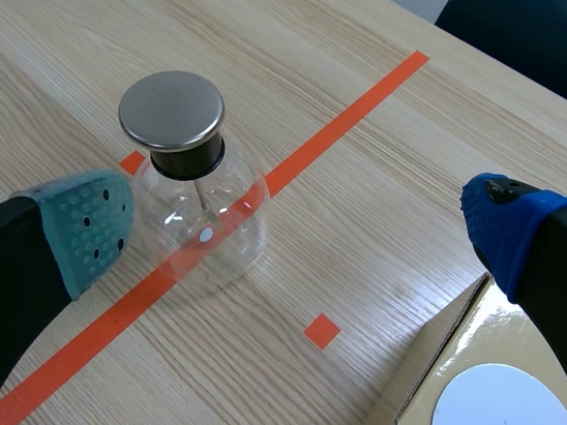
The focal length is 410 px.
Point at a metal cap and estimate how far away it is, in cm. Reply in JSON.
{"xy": [171, 112], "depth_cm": 19.5}
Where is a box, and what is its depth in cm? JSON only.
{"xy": [481, 329], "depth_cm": 20.6}
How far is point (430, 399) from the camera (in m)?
0.186
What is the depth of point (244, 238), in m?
0.281
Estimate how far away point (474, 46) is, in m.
0.538
